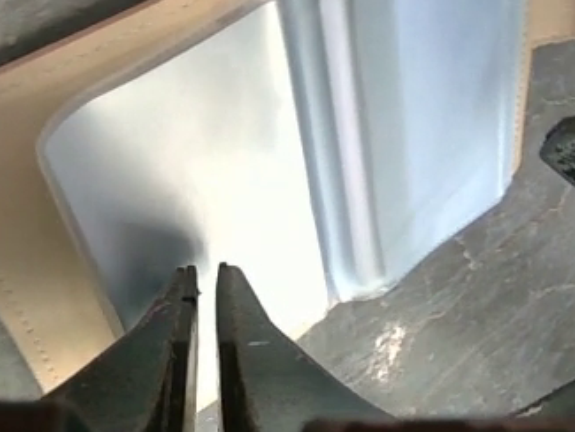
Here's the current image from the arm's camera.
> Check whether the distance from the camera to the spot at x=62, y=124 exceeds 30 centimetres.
No
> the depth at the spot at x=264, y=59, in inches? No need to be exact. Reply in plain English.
The distance between the lens and the spot at x=264, y=59 is 5 inches.
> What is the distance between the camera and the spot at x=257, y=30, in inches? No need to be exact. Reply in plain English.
The spot at x=257, y=30 is at a depth of 5 inches.
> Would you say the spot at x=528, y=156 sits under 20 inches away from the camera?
Yes
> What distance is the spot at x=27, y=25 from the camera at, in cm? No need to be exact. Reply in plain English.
From where the picture was taken, the spot at x=27, y=25 is about 11 centimetres away.
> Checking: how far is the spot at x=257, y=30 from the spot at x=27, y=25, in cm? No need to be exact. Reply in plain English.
The distance separating the spot at x=257, y=30 and the spot at x=27, y=25 is roughly 5 centimetres.
